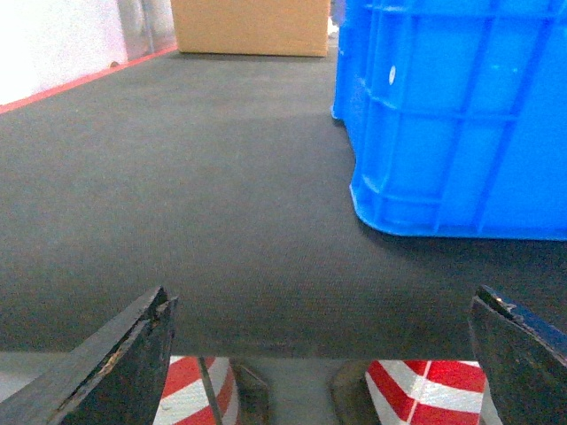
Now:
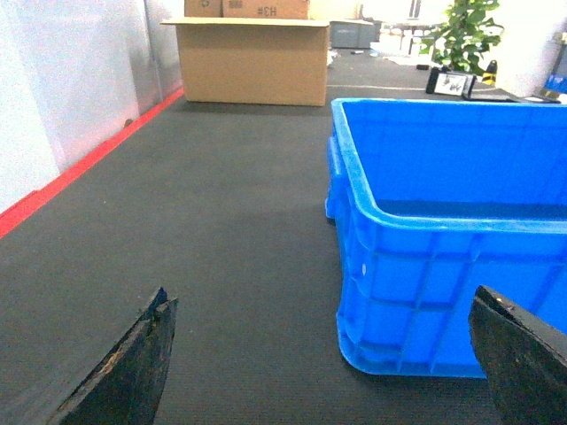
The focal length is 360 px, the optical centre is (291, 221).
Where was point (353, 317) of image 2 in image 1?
[376, 161]
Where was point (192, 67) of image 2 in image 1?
[185, 11]
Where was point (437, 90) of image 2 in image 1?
hidden
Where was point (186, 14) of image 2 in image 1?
out of view
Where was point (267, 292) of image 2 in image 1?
[263, 174]
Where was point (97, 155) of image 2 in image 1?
[75, 82]
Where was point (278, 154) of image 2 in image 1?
[277, 84]
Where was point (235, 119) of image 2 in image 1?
[230, 62]
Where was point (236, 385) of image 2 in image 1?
[220, 248]
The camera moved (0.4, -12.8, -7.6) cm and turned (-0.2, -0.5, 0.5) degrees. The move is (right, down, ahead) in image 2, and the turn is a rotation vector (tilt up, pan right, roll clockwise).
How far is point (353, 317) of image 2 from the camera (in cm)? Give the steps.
Same point in image 1: (376, 161)
Lens distortion: small
Corrected for the turn = (376, 161) rotated by (0.2, 0.5, -0.5) degrees = (379, 159)
Parallax in y = 159 - 317 = -158 px
Pixels from centre = 159 - 221 = -62 px
Depth = (focal length · move down - pixels from centre · move ahead) / parallax = (360 · (-12.8) - (-62) · (-7.6)) / (-158) = (-4608 - 471.2) / (-158) = -5079.2 / (-158) = 32.1 cm
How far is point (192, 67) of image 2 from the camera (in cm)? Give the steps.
Same point in image 1: (185, 11)
Lens distortion: small
Corrected for the turn = (185, 11) rotated by (0.2, 0.5, -0.5) degrees = (186, 11)
Parallax in y = 11 - 67 = -56 px
Pixels from centre = 11 - 221 = -210 px
Depth = (focal length · move down - pixels from centre · move ahead) / parallax = (360 · (-12.8) - (-210) · (-7.6)) / (-56) = (-4608 - 1596) / (-56) = -6204 / (-56) = 110.8 cm
